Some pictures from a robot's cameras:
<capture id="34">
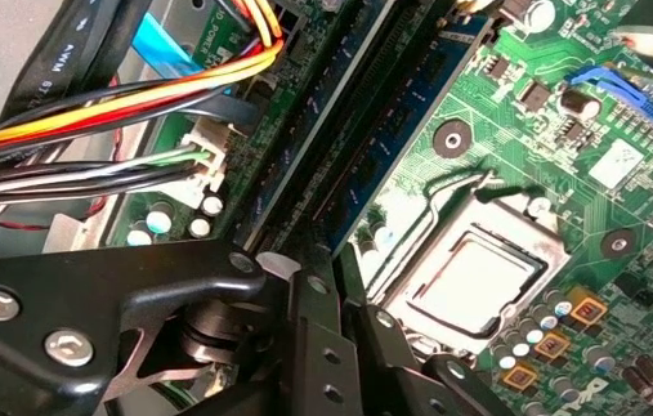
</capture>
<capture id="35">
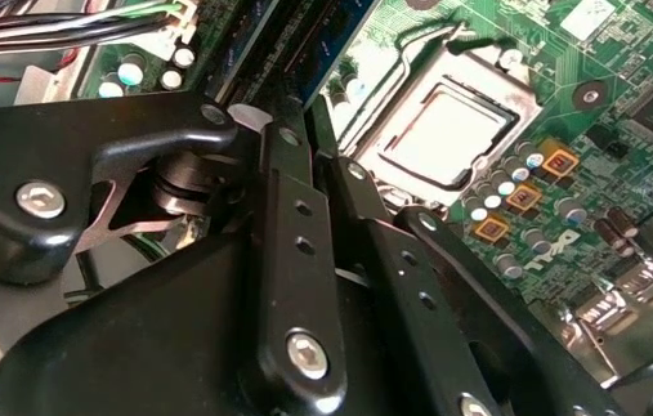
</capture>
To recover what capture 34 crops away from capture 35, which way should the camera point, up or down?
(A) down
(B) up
(A) down
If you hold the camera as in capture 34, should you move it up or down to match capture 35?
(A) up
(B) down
(B) down
